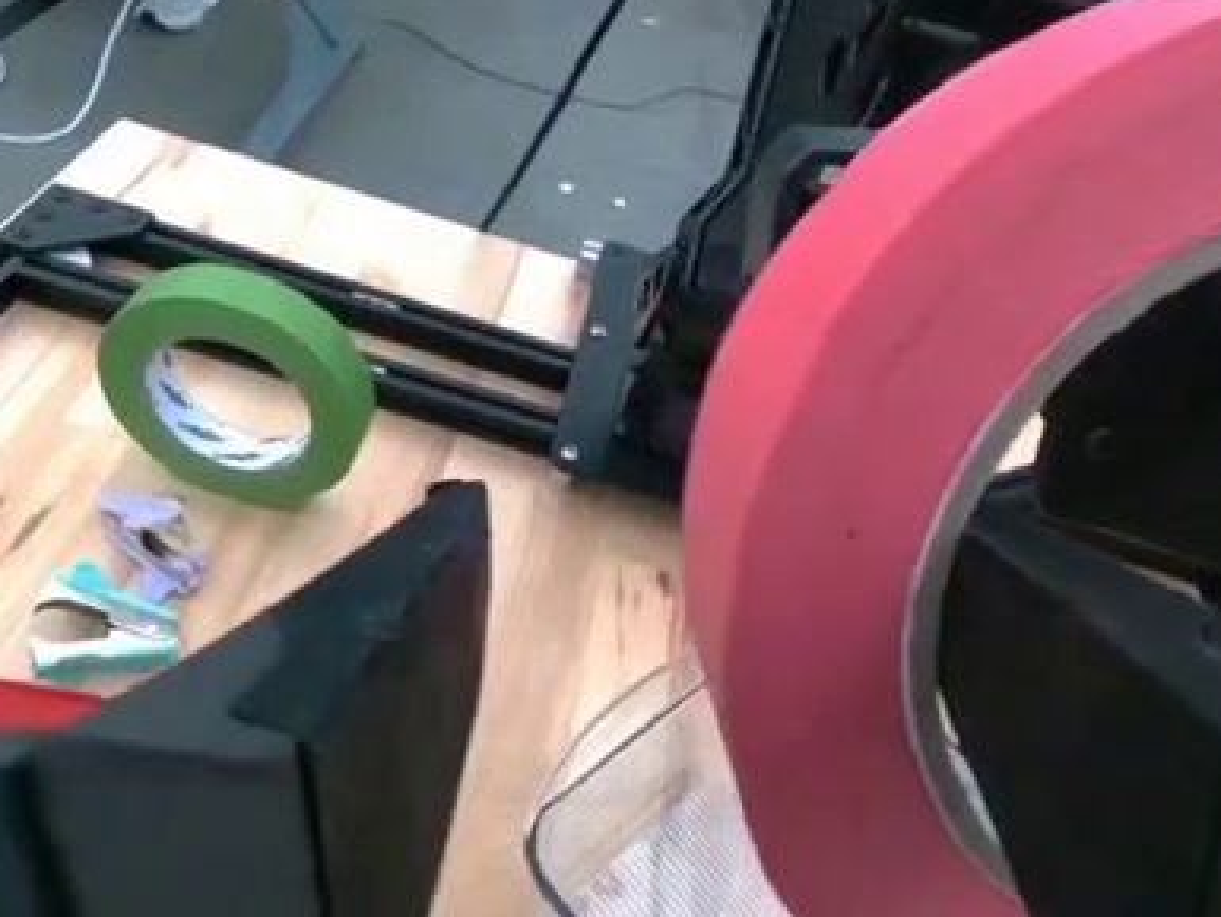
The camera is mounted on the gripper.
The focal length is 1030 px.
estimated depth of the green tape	16.8 inches
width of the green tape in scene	4.6 inches
